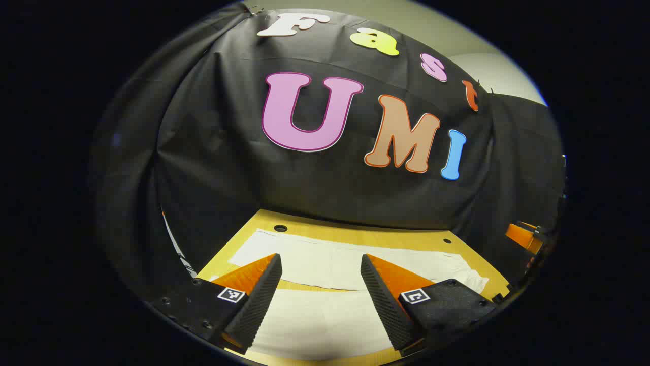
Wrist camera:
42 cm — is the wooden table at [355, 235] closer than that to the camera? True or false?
False.

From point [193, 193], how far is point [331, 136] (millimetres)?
584 mm.

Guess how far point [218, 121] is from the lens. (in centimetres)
45.5 cm.

